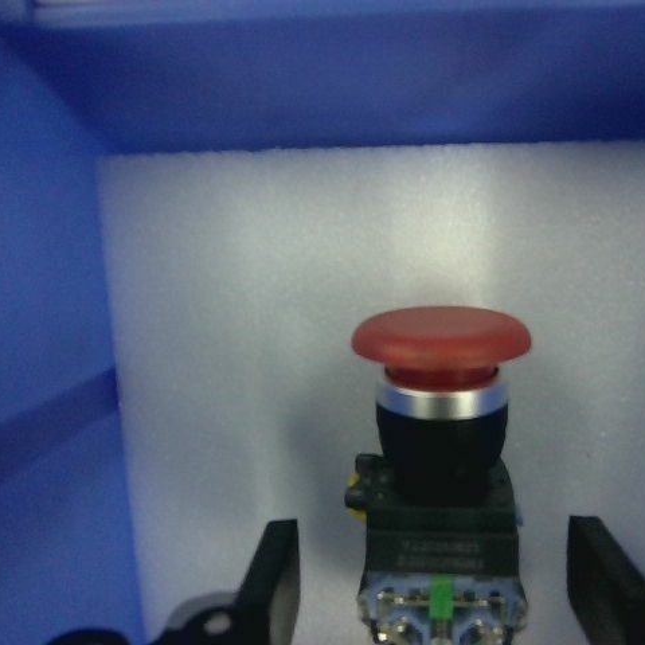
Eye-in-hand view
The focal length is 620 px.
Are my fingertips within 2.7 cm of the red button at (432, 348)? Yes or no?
no
